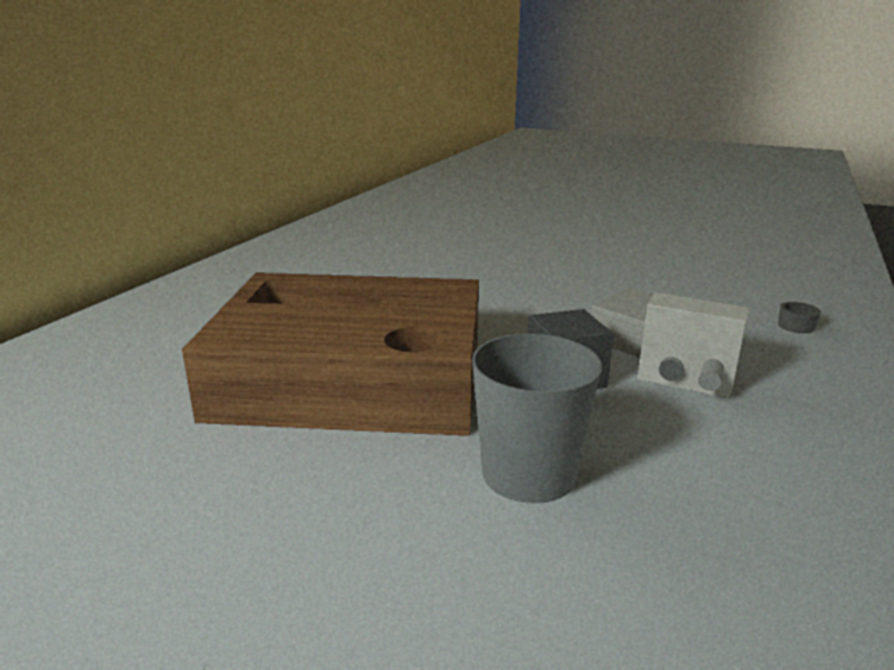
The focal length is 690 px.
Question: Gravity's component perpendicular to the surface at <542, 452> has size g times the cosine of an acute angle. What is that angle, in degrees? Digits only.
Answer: 84

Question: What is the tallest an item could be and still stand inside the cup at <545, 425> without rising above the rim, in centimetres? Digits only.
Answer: 7.5

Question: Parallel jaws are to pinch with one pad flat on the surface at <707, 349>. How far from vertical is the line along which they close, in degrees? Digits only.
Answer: 90

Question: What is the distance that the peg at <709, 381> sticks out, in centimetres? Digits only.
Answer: 2.2

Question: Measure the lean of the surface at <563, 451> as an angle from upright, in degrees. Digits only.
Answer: 6

